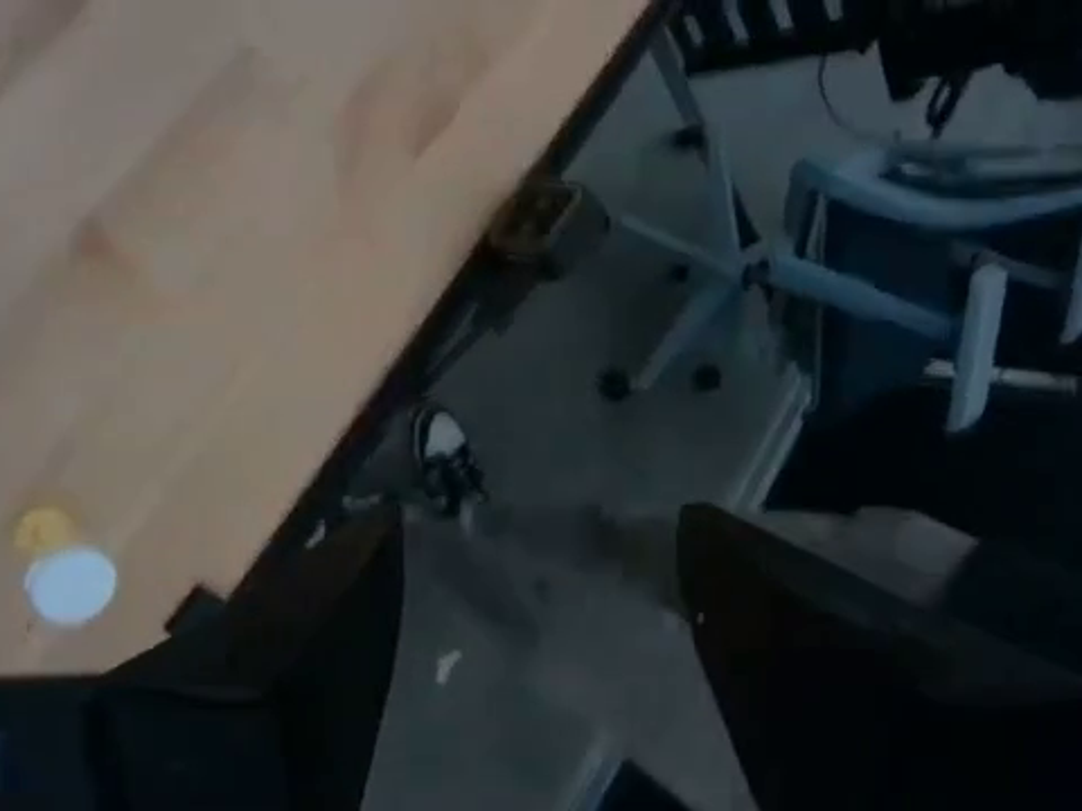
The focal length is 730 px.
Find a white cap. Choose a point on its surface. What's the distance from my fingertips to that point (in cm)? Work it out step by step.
Where the fingertips would meet: pixel (550, 540), depth ~ 11.0 cm
White cap: pixel (68, 582), depth ~ 24.4 cm
Forward = object depth - fingertip depth = 24.4 - 11.0 = 13.4 cm
Right of the fingertips ~ -15.0 cm
Down from the fingertips ~ 3.8 cm
Distance = sqrt(forward**2 + right**2 + down**2) = sqrt(13.4**2 + (-15.0)**2 + 3.8**2) = 20.5 cm
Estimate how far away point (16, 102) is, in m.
0.26
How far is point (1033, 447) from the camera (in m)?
1.85
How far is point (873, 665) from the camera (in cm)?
6.2
